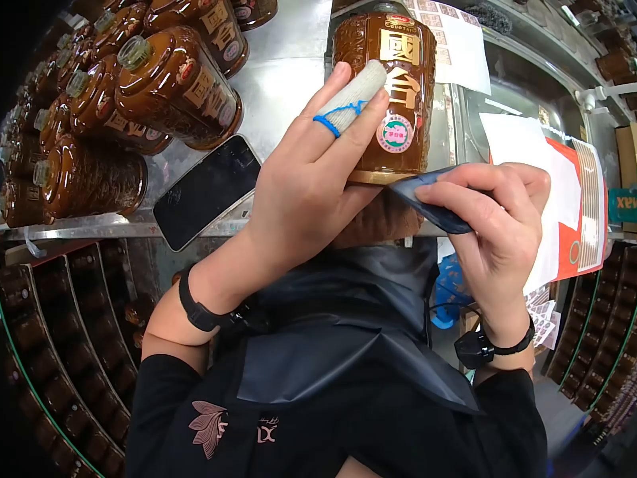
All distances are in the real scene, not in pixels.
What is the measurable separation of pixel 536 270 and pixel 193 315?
505mm

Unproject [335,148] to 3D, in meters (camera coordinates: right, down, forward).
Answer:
(0.009, -0.055, 0.143)

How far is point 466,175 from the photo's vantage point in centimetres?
13.2

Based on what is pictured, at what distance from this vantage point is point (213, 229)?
0.281 meters

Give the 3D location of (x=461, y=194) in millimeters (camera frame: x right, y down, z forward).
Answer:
(83, -27, 124)

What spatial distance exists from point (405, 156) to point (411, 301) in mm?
250

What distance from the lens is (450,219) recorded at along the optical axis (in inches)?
5.30

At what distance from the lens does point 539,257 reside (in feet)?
0.950

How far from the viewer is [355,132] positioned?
144mm

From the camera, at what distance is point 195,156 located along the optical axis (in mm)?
275

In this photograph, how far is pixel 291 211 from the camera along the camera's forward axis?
6.02 inches

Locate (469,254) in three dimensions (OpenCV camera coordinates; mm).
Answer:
(106, 11, 150)

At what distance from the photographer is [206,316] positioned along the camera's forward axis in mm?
227

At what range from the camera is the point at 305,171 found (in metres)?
0.143
